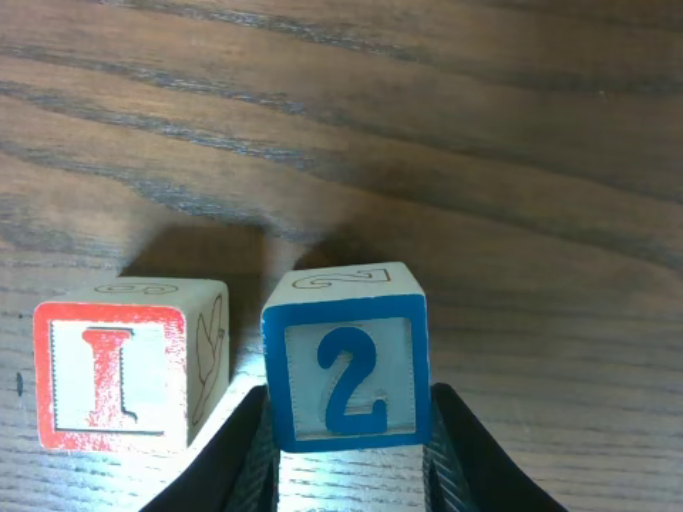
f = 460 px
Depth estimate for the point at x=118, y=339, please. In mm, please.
Roughly 87 mm.
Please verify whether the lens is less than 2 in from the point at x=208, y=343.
Nope.
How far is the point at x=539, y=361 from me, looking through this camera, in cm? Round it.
Roughly 12 cm.
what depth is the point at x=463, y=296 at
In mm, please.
Roughly 115 mm.
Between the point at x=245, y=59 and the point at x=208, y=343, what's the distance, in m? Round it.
Roughly 0.07 m.
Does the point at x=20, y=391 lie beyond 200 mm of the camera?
Nope.
